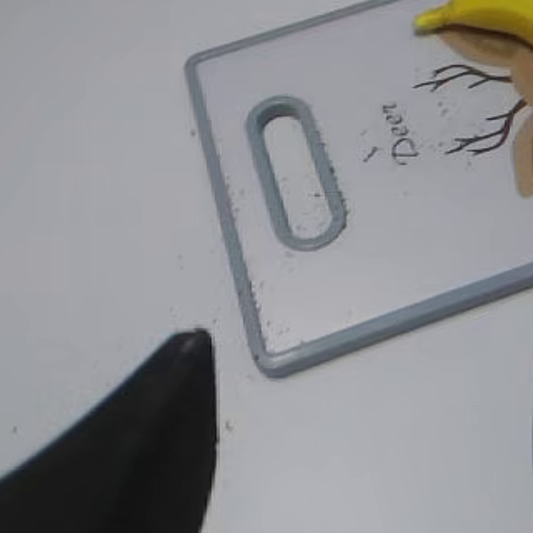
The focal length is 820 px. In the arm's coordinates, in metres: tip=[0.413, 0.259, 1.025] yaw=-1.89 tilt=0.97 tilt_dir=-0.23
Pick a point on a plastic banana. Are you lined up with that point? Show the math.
Plastic banana: at (528, 7)
Where the gripper would land, going straight down: below the image
Error right in the image ≈ 0.062 m
Error up in the image ≈ 0.308 m
Image right, in the arm's axes = (cos(yaw), sin(yaw)) = (cos(-1.89), sin(-1.89)) = (-0.314, -0.949)
Image up, in the arm's axes = (-sin(yaw), cos(yaw)) = (0.949, -0.314)
Move = error right × image right + error up × image up = 0.062 × (-0.314, -0.949) + 0.308 × (0.949, -0.314) = (0.273, -0.156) m
Target = tip + move = (0.413, 0.259) + (0.273, -0.156) = (0.686, 0.103) m
Distance to move = √(0.273² + (-0.156)²) = 0.314 m
Lined up (within 0.02 m)? 0.314 ≥ 0.02, so no
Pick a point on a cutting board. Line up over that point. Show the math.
Cutting board: at (407, 179)
Where the gripper would land, going straight down: below the image
Error right in the image ≈ -0.012 m
Error up in the image ≈ 0.214 m
Image right, in the arm's axes = (cos(yaw), sin(yaw)) = (cos(-1.89), sin(-1.89)) = (-0.314, -0.949)
Image up, in the arm's axes = (-sin(yaw), cos(yaw)) = (0.949, -0.314)
Move = error right × image right + error up × image up = -0.012 × (-0.314, -0.949) + 0.214 × (0.949, -0.314) = (0.207, -0.056) m
Target = tip + move = (0.413, 0.259) + (0.207, -0.056) = (0.620, 0.203) m
Distance to move = √(0.207² + (-0.056)²) = 0.214 m
Lined up before moving (within 0.02 m)? 0.214 ≥ 0.02, so no
